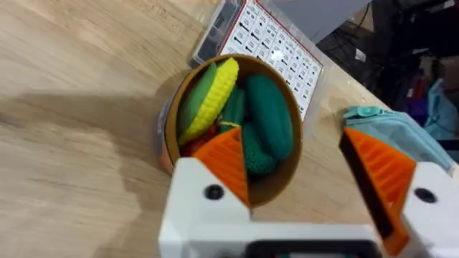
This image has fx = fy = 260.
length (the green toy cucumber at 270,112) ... 0.084 meters
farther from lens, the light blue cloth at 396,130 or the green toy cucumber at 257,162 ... the light blue cloth
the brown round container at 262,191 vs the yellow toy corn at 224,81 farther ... the brown round container
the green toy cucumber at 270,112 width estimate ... 0.034 meters
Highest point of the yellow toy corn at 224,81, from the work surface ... 0.107 meters
